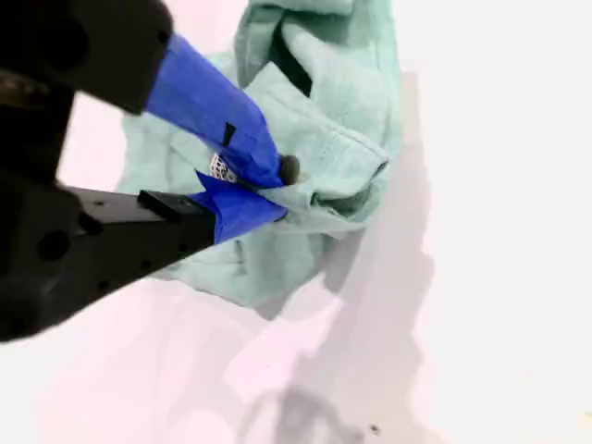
<question>Camera-to-surface at (x=426, y=253) range?</question>
<answer>13 centimeters</answer>
<question>Camera-to-surface at (x=398, y=224) range?</question>
<answer>14 centimeters</answer>
<question>Camera-to-surface at (x=555, y=343) range?</question>
<answer>11 centimeters</answer>
